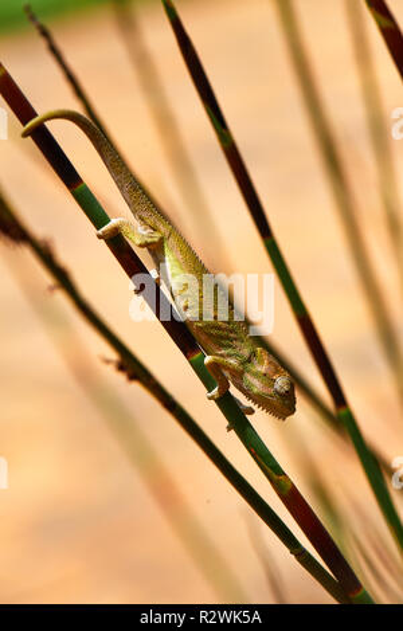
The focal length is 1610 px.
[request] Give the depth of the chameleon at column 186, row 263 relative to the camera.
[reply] Approx. 503 millimetres.
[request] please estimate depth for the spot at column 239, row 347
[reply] Approx. 517 millimetres.
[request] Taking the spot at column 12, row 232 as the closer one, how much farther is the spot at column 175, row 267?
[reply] Approx. 115 millimetres.
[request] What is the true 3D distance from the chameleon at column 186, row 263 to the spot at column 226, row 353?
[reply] Approx. 33 millimetres.
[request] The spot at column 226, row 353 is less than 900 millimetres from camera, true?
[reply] Yep.
